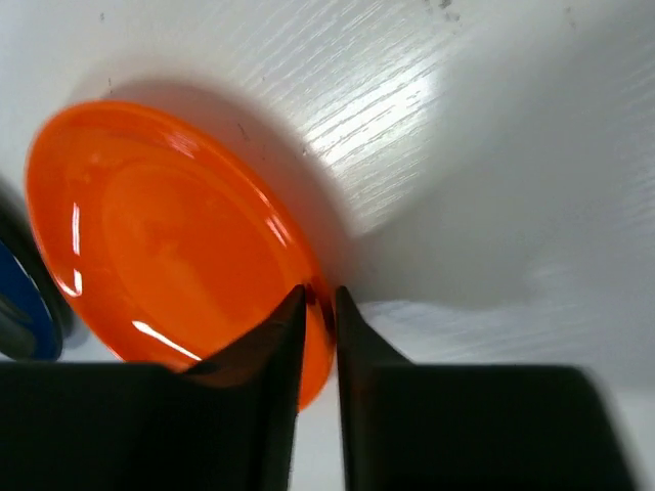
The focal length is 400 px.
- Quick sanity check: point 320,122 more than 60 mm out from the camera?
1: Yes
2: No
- 1: Yes
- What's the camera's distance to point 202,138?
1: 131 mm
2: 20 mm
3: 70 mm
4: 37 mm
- 1: 131 mm
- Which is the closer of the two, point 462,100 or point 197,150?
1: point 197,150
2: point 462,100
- 2: point 462,100
